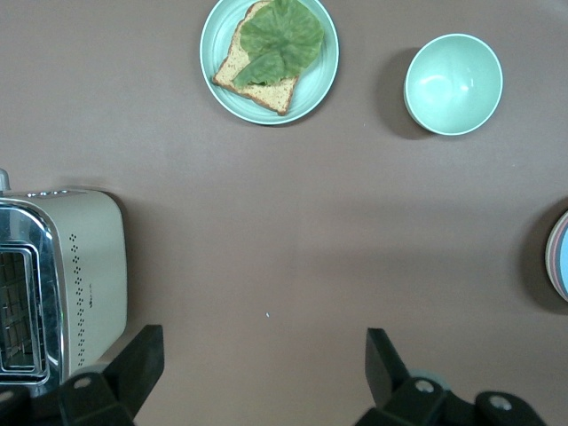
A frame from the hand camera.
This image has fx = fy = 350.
axial distance tip to the toaster near (62, 235): 22.3 cm
tool-frame planar gripper move to the green plate near (314, 83): right: 5.1 cm; up: 22.7 cm
the green plate near (314, 83) axial distance ahead of gripper: 36.3 cm
the toaster near (62, 235) lateral side relative to the gripper: left
Up/down (gripper camera) from the tool axis to the toaster near (62, 235): up
